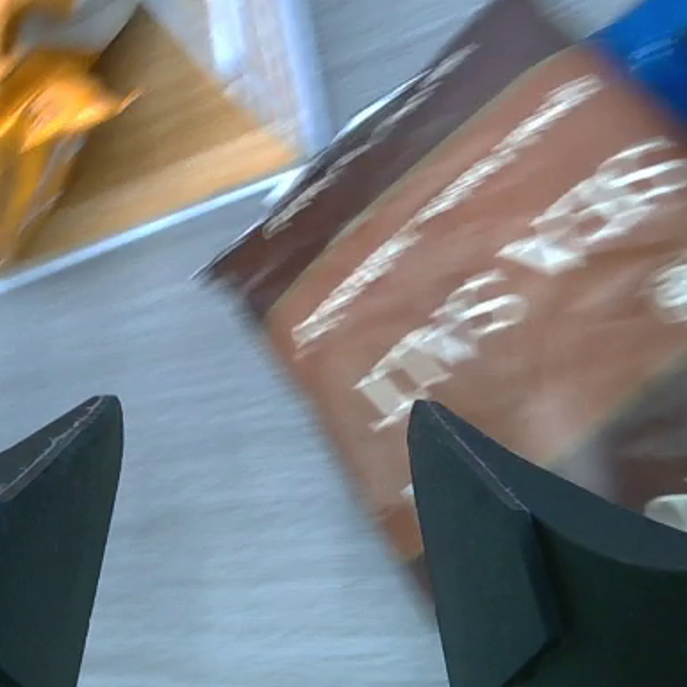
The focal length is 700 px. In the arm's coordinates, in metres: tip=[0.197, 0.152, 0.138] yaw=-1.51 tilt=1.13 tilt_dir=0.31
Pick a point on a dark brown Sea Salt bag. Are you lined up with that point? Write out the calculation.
Dark brown Sea Salt bag: at (539, 266)
Going straight down, the gripper lands at: (397, 441)
Error right in the image ≈ 0.050 m
Error up in the image ≈ 0.051 m
Image right, in the arm's axes = (cos(yaw), sin(yaw)) = (cos(-1.51), sin(-1.51)) = (0.061, -0.998)
Image up, in the arm's axes = (-sin(yaw), cos(yaw)) = (0.998, 0.061)
Move = error right * image right + error up * image up = 0.050 * (0.061, -0.998) + 0.051 * (0.998, 0.061) = (0.054, -0.047) m
Goal = tip + move = (0.197, 0.152) + (0.054, -0.047) = (0.251, 0.105) m
Length of the move = sqrt(0.054^2 + (-0.047)^2) = 0.072 m
Lined up (within 0.02 m)? 0.072 >= 0.02, so no
